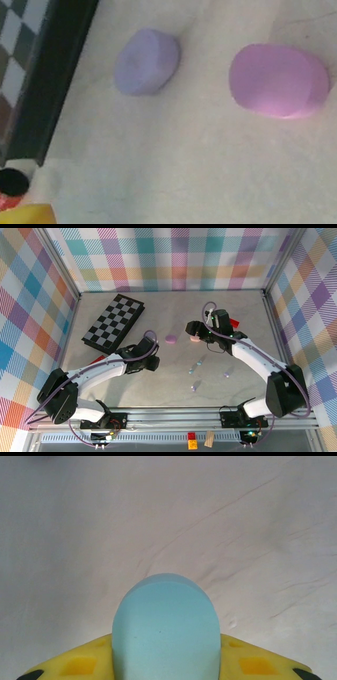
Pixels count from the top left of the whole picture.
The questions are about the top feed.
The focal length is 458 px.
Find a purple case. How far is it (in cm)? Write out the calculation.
Position in the image: (279, 80)
Opposite edges: (229, 73), (328, 89)
Apparent span = sqrt((328 - 229)^2 + (89 - 73)^2) = 100 px
Physical span ≈ 5.9 cm
Depth = focal length * physical span / apparent span = 458 * 5.9 / 100 = 27.0 cm
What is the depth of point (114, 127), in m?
0.398
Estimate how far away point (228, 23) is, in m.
0.320
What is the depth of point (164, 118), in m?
0.354
